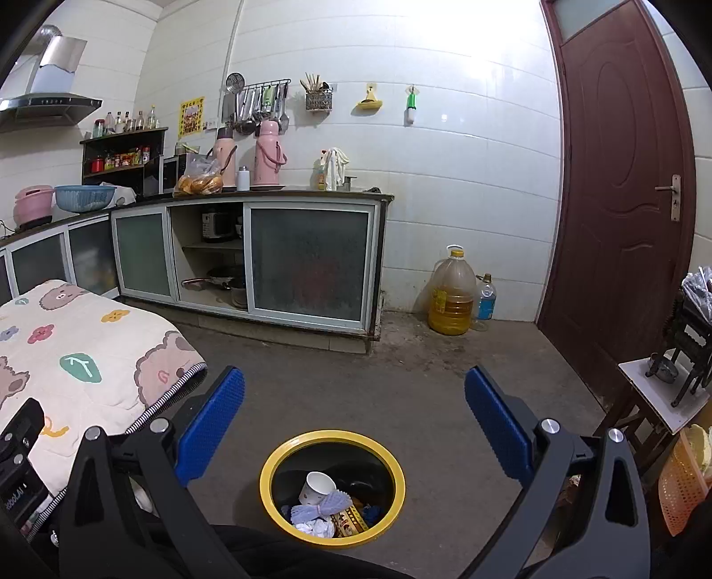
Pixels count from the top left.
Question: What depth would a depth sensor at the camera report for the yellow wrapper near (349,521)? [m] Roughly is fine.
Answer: 0.4m

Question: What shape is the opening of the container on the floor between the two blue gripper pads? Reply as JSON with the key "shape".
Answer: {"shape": "round"}

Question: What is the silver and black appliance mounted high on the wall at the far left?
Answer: A range hood

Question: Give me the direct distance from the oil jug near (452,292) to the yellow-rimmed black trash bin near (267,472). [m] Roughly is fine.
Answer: 1.3m

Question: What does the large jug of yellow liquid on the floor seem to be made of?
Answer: It seems to be made of clear plastic.

